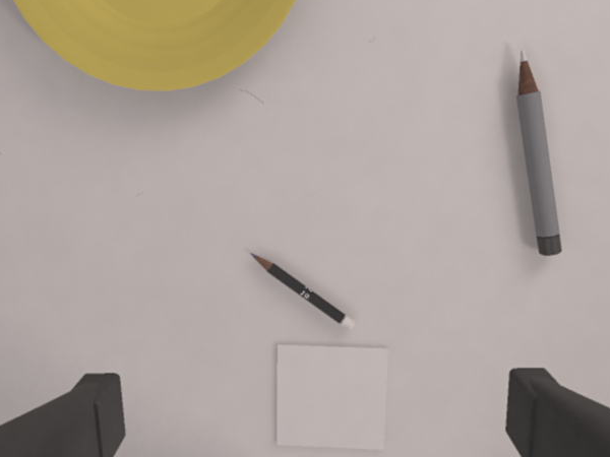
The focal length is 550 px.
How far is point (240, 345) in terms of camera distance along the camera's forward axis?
0.392 m

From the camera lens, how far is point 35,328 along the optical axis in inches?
15.71

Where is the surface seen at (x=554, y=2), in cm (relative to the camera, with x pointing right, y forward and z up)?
(15.3, 33.7, 13.8)

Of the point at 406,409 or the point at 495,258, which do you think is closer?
the point at 495,258

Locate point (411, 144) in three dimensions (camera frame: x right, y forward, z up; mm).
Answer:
(69, 358, 55)

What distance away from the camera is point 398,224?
0.369m

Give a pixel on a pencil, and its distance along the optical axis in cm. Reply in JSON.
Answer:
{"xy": [305, 292], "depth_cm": 37.4}

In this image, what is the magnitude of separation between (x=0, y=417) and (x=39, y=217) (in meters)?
0.160

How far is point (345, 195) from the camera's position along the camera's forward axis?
0.367 metres

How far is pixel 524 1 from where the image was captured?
1.109ft

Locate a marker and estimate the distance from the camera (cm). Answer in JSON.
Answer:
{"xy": [538, 161], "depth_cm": 34.2}

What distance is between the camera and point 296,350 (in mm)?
387

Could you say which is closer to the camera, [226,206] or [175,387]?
[226,206]

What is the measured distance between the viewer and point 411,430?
0.396 meters

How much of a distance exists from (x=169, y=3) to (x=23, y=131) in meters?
0.132

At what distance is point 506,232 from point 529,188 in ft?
0.104

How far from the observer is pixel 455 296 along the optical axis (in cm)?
37.5

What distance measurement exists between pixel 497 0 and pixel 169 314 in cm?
29.9
